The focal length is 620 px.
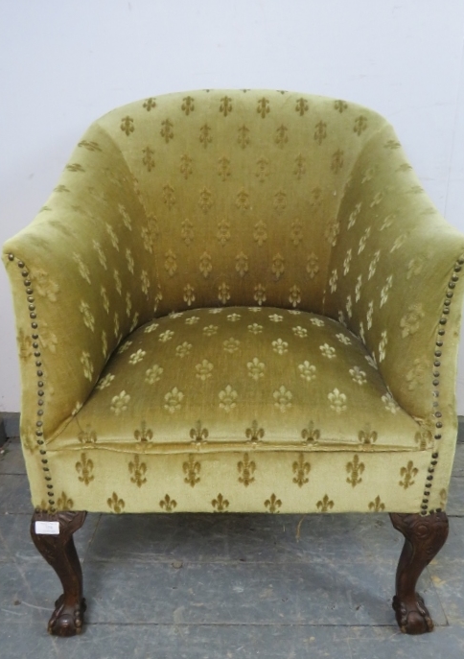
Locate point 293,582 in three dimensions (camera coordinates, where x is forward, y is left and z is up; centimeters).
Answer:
(125, -12, -51)

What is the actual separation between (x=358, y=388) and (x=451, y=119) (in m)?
0.78

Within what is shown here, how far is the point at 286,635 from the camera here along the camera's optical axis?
1.12m

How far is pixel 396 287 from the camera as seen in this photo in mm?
1015

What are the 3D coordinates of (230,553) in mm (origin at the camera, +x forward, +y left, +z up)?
(1325, 3, -479)

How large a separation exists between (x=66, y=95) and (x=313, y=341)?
83cm

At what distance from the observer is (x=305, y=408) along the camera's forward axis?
0.99 metres

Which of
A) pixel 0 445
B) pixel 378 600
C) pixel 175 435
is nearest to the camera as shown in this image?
pixel 175 435

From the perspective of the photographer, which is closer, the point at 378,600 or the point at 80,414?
the point at 80,414

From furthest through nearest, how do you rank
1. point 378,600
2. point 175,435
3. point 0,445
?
1. point 0,445
2. point 378,600
3. point 175,435

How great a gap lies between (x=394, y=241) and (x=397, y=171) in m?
0.21

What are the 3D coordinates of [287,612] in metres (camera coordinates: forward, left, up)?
(1.17, -0.10, -0.54)

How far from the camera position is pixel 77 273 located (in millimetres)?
1009

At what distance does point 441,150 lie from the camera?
1.47 metres

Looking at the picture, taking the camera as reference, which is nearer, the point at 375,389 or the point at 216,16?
the point at 375,389

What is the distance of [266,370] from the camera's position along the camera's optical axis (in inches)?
41.3

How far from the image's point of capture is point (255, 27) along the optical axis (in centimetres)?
138

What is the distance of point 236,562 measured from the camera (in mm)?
1300

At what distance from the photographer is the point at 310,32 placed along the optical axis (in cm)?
139

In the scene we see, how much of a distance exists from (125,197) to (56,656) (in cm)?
88

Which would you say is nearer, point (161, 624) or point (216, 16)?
point (161, 624)

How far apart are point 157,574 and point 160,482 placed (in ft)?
1.15

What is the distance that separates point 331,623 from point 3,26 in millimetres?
1433
